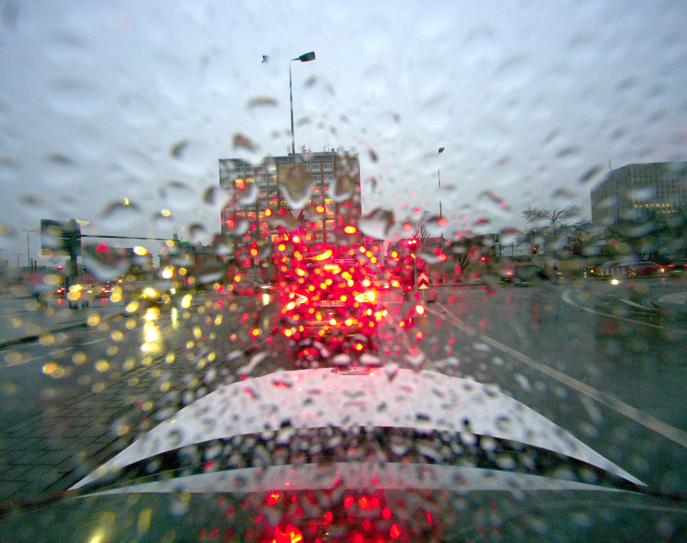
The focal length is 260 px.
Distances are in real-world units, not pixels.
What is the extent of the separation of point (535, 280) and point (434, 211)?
37.1ft

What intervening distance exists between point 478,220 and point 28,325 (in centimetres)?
1922

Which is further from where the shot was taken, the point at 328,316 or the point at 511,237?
the point at 511,237

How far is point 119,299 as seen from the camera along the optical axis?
213 feet

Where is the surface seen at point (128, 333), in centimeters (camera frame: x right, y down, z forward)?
(-643, 184, 753)

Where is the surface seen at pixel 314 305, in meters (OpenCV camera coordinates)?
(-0.64, 0.66, 4.81)

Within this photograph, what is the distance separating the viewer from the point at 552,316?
7636mm

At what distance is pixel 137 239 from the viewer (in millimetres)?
22092

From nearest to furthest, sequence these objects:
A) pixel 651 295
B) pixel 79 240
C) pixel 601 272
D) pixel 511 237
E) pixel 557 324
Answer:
pixel 557 324
pixel 651 295
pixel 79 240
pixel 601 272
pixel 511 237

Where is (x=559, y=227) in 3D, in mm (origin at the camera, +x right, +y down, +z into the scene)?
(34115, -6756, 41450)

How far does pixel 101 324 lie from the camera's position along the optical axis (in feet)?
32.9

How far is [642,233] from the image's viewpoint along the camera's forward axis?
44.2 meters

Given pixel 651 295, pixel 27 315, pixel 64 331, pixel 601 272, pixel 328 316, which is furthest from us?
pixel 601 272

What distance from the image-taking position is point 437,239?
12.2 meters

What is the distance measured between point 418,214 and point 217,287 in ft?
83.1

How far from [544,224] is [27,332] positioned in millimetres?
55673

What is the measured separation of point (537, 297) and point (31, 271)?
274ft

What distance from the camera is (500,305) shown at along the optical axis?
32.9 ft

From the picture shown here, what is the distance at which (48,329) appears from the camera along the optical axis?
28.8 feet

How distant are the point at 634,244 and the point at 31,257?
125422 mm

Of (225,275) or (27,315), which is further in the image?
(225,275)

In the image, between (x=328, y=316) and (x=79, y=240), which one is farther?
(x=79, y=240)

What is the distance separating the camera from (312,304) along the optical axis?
15.8 feet
